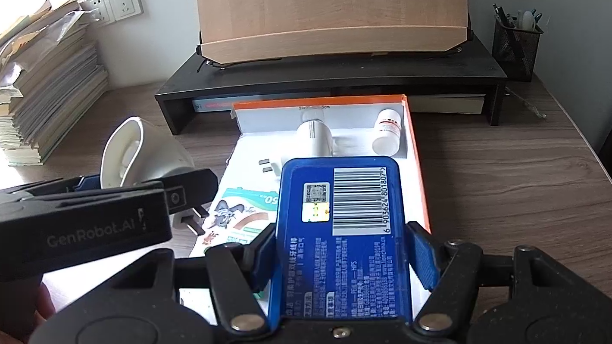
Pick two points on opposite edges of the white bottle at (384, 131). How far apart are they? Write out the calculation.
Actual span ≈ 3.1 cm
Edges: (374, 131), (400, 133)
Span in pixels = √((400 − 374)² + (133 − 131)²) = 26 px
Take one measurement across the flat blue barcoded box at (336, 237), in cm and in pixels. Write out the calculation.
Actual span ≈ 5.0 cm
Edges: (276, 236), (405, 239)
Span in pixels = √((405 − 276)² + (239 − 236)²) = 129 px
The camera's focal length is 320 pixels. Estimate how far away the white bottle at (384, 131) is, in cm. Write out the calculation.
Distance = focal length × actual span / span in pixels = 320 × 3.1 / 26 = 38.2 cm
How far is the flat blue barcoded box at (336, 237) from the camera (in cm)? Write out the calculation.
Distance = focal length × actual span / span in pixels = 320 × 5.0 / 129 = 12.4 cm
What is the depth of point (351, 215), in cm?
12.5
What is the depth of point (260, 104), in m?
0.410
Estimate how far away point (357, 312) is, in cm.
10.2
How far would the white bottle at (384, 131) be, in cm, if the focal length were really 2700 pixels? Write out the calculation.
Distance = focal length × actual span / span in pixels = 2700 × 3.1 / 26 = 321.9 cm
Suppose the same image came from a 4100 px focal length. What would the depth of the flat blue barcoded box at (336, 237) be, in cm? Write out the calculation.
Distance = focal length × actual span / span in pixels = 4100 × 5.0 / 129 = 158.9 cm
